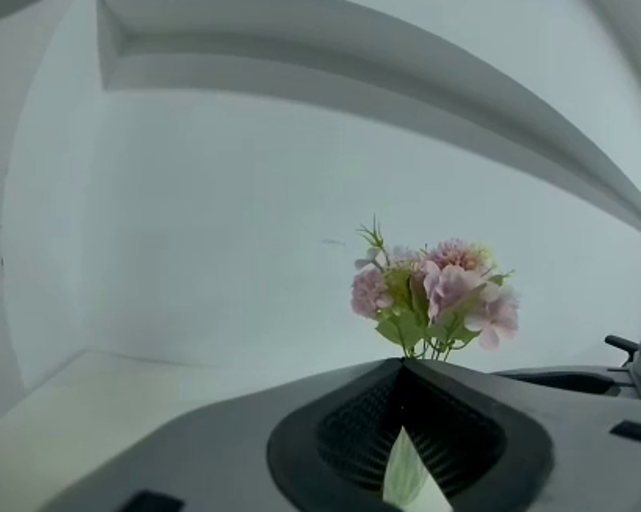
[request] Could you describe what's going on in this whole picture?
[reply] A wide-angle view shows a pale, mostly bare recess with white walls and a light surface below. A bunch of pink flowers with green leaves stands right of centre. Grey and black parts of the camera's own device fill the bottom of the view.
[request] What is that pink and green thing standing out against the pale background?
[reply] It is a bunch of pink flowers with green leaves.
[request] What's the depth to the spot at pixel x=408, y=69, in m?
[reply] ~0.438 m
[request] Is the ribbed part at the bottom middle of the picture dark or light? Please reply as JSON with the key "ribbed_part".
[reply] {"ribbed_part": "dark"}
